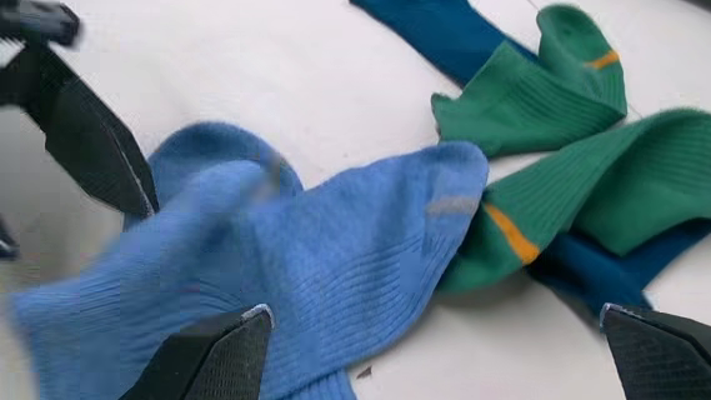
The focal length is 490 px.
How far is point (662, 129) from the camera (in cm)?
22.6
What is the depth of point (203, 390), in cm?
7.0
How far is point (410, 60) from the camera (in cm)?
32.6
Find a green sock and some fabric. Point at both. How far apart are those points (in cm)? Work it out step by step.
Green sock: at (626, 184), depth: about 22.9 cm
Fabric: at (431, 13), depth: about 35.8 cm
Gap across the image: about 17.3 cm
Depth gap = 35.8 - 22.9 = 12.9 cm
Straight-line distance = sqrt(gap across the image^2 + depth gap^2) = sqrt(17.3^2 + 12.9^2) = 21.6 cm
